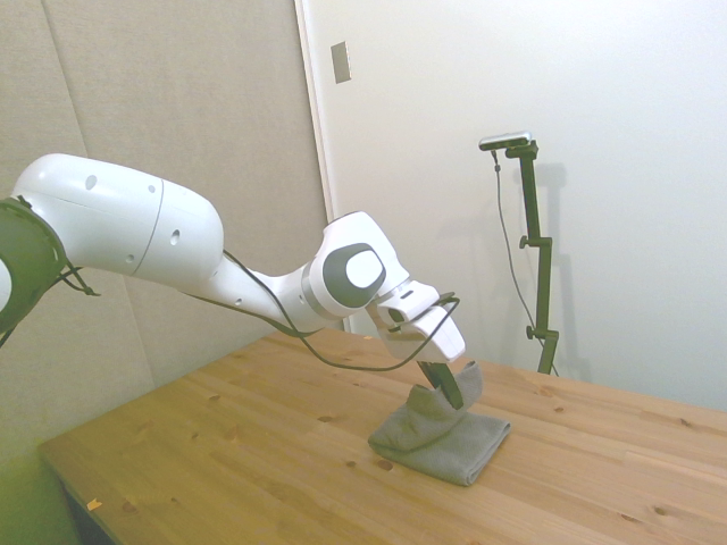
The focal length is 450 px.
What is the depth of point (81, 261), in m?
0.43
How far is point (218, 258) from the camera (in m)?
0.50
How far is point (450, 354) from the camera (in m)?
0.62
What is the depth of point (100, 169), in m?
0.43
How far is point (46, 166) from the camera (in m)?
0.41
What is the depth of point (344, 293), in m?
0.58
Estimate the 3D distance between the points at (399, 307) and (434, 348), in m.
0.08
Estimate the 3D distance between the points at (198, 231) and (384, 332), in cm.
39.5
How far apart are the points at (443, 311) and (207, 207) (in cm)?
34.0
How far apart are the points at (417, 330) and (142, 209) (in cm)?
39.7
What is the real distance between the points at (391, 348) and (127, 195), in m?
0.49
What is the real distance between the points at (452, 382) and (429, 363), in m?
0.05
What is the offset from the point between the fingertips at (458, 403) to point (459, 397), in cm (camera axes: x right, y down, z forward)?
0.0, -1.1, -0.8
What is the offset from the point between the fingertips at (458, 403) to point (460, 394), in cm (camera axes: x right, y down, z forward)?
0.2, -1.6, -0.7
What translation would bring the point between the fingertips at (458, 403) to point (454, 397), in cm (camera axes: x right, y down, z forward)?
-0.8, -1.2, -1.2
